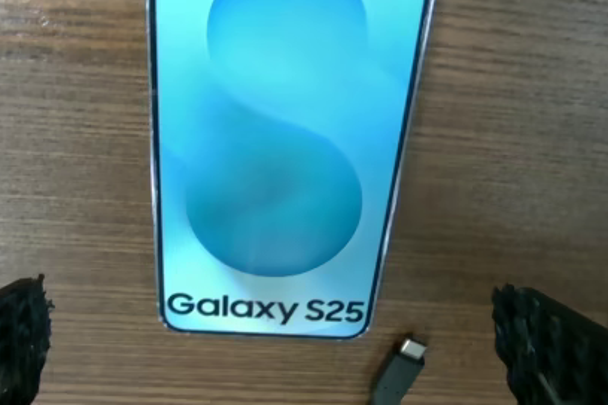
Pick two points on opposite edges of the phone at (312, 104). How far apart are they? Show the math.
Real span ≈ 7.0 cm
Opposite edges: (152, 104), (412, 104)
Span in pixels = 412 - 152 = 260 px
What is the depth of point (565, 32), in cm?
13.4
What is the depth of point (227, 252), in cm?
14.7
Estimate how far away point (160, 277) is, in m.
0.15
